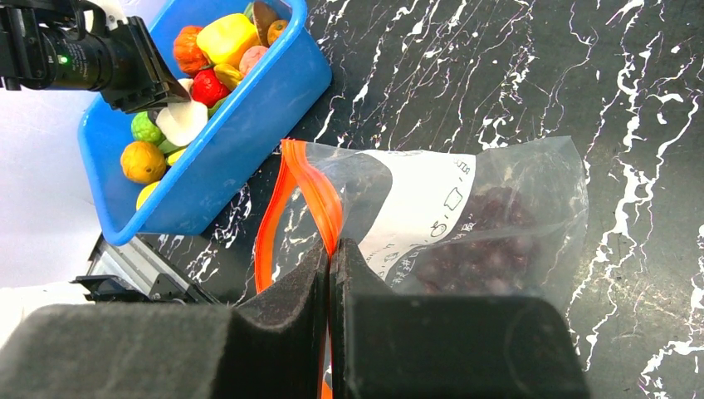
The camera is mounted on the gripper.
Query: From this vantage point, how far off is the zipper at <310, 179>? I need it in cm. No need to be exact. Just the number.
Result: 14
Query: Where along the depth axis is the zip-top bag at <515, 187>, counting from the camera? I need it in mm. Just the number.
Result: 329
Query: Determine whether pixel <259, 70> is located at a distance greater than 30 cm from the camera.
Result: yes
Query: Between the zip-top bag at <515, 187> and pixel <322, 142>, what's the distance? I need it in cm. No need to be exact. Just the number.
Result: 26
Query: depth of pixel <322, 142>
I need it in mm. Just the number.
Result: 494
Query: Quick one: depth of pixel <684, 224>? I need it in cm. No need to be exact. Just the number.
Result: 28
